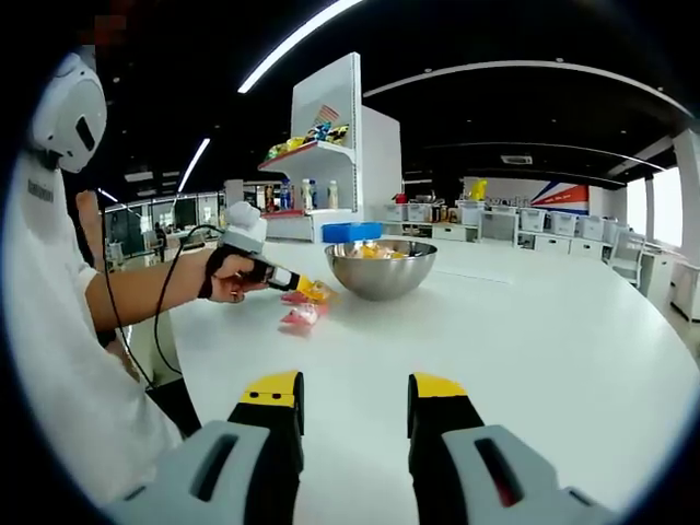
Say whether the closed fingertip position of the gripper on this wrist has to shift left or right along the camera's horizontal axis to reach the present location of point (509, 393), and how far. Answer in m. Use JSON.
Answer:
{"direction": "right", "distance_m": 0.127}

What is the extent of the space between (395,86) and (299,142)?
2.339 meters

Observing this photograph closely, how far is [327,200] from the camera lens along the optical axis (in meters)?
1.428

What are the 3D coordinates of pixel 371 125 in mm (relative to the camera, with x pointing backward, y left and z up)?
(-3010, -161, 2073)

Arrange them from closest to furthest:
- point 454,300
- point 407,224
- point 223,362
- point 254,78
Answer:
point 223,362 → point 454,300 → point 254,78 → point 407,224

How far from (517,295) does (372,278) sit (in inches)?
11.95

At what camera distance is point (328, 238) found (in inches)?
44.98

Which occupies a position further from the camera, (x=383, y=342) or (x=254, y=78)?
(x=254, y=78)

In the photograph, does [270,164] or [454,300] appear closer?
[454,300]

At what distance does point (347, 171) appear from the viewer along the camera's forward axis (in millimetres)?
1317

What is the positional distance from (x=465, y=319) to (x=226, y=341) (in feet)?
1.116

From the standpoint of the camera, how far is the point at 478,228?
215.6cm

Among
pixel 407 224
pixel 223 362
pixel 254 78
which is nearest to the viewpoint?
pixel 223 362

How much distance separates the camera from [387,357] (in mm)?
241

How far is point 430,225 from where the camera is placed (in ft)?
8.447

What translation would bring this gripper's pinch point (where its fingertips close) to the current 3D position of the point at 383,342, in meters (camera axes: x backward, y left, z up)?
(-0.143, -0.017, -0.042)

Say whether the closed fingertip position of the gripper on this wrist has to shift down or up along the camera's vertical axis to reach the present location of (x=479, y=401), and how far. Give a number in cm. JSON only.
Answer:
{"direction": "down", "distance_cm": 6.6}

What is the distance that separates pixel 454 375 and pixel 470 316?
149mm

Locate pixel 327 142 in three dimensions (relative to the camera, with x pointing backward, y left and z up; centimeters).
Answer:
(-110.8, 17.7, 64.8)

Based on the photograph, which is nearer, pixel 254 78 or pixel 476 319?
pixel 476 319

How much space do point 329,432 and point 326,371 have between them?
0.265ft

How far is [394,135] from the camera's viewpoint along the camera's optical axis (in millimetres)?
3418

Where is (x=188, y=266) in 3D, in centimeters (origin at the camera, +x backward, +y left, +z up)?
(-24.4, 22.8, -0.4)

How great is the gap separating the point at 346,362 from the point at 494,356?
0.561 ft

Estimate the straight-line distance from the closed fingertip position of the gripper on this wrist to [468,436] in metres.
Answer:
0.081

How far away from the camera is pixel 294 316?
0.303 meters

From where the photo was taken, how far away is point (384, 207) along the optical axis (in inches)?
121.58
